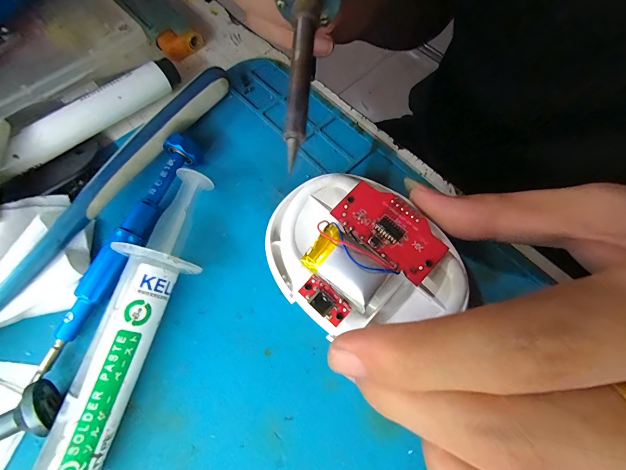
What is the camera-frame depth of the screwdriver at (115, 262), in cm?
12.6
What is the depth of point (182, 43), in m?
0.170
